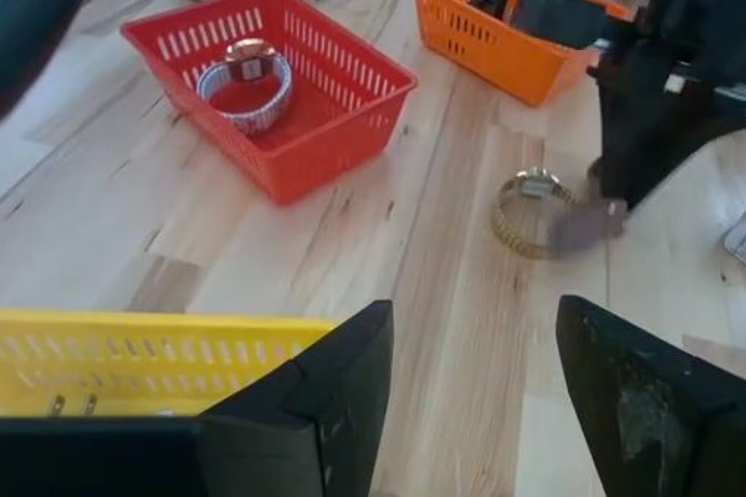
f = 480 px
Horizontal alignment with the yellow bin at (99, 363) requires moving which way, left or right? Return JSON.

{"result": "left"}

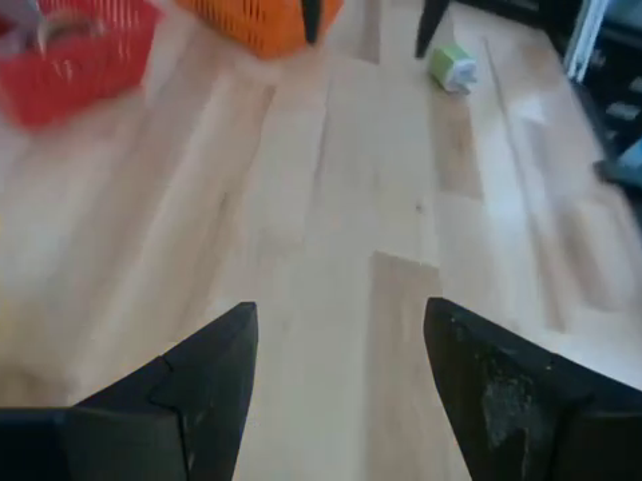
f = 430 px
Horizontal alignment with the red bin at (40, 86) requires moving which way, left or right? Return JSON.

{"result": "left"}

